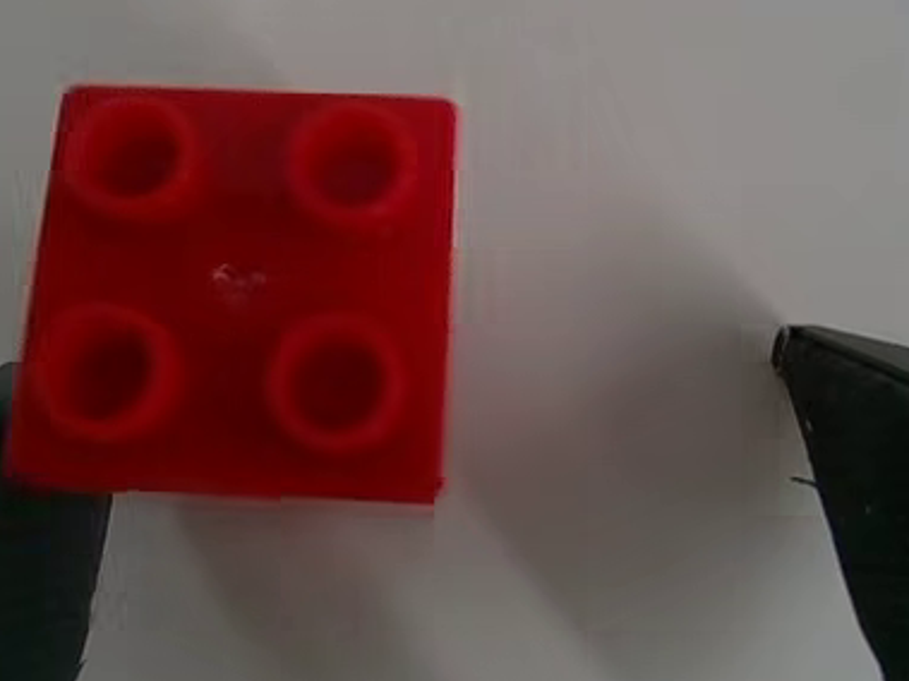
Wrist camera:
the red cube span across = 3.0 cm
